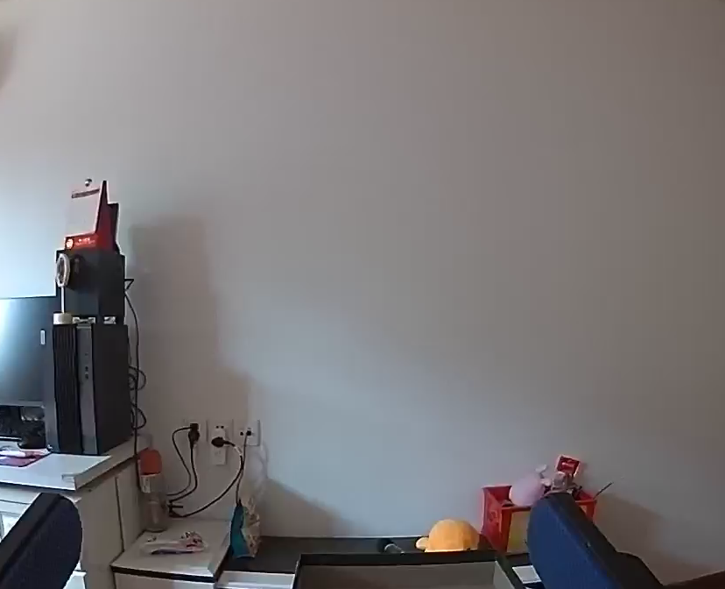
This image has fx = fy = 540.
Point (425, 416) appears at a camera distance of 1.69 m.
In this image, the depth of point (45, 69) is roughly 1.77 m.
Point (134, 372) is at a depth of 1.66 m.
Relative to the camera, point (482, 224) sits at a depth of 1.77 m.
From point (425, 416) to point (482, 224) it is 0.66 m.
The depth of point (185, 68) is 1.79 m.
